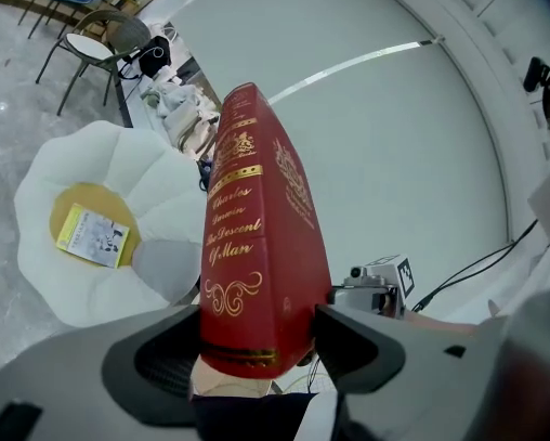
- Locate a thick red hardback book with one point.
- (260,216)
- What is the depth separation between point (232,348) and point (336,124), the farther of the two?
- 83.3 cm.
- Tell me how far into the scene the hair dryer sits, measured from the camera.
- No hair dryer in view, so I can't say.
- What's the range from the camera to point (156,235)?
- Depth: 59.7 cm.
